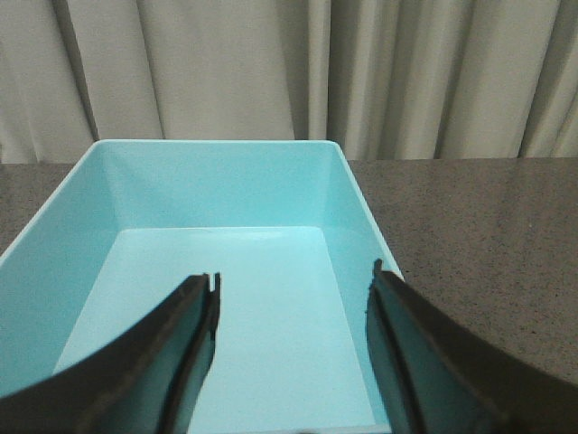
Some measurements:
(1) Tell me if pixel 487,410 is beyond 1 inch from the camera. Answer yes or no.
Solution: yes
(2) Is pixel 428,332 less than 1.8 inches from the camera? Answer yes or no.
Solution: no
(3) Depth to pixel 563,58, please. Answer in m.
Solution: around 0.638 meters
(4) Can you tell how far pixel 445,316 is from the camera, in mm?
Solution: around 89 millimeters
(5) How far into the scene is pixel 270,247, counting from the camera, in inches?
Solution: around 18.0 inches
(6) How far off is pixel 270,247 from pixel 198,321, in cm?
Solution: around 35.7 centimeters
